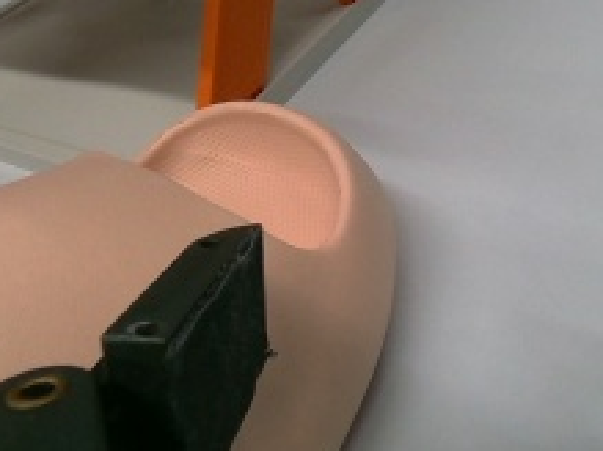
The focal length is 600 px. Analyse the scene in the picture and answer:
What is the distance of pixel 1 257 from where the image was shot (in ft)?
0.382

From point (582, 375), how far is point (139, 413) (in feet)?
0.390

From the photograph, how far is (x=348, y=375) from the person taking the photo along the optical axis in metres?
0.138

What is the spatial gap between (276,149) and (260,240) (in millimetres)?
98

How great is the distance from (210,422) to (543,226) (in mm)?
138

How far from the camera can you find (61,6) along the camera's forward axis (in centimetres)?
39.0

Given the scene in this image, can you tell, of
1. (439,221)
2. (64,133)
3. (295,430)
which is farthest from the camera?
(64,133)

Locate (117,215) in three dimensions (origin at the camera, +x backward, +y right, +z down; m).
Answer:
(-0.132, -0.038, -0.002)

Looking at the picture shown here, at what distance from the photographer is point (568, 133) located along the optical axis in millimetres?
207

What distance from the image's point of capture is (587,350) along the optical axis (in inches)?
5.86

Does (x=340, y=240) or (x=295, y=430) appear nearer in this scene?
(x=295, y=430)

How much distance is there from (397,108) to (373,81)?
0.088 feet

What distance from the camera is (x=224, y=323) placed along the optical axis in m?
0.081

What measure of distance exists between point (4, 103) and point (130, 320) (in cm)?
28.6

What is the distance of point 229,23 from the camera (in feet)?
0.759

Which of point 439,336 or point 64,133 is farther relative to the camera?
point 64,133

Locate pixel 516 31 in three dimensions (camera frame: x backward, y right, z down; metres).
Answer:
(-0.262, 0.098, -0.089)

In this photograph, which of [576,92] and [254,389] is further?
[576,92]

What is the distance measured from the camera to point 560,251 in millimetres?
173

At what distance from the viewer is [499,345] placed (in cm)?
15.8

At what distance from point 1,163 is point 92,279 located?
21.4 cm

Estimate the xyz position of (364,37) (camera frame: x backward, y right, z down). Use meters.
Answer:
(-0.293, 0.032, -0.093)

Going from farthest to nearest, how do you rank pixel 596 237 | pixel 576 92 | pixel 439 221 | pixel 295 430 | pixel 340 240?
pixel 576 92 → pixel 439 221 → pixel 596 237 → pixel 340 240 → pixel 295 430
